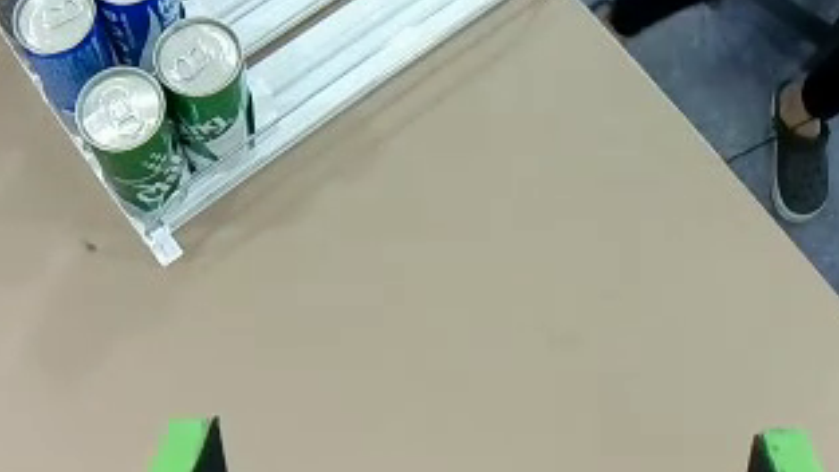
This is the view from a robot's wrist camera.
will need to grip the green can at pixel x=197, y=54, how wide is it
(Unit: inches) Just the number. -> 1.8
